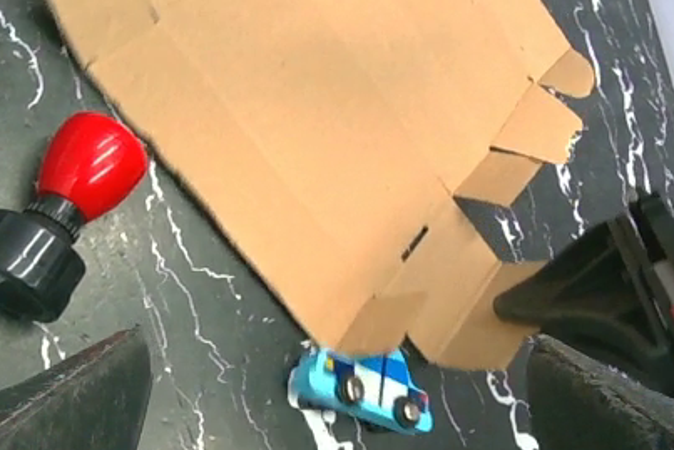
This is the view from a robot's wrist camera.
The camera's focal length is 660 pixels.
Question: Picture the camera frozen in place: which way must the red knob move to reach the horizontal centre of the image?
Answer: Right.

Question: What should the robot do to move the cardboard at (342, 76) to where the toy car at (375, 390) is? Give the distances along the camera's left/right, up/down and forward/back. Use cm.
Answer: Right by 1.6 cm, down by 16.7 cm, back by 4.2 cm.

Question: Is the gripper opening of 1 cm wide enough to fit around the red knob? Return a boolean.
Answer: False

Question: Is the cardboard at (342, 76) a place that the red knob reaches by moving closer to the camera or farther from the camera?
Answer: Farther.

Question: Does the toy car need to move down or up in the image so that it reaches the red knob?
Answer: Up.

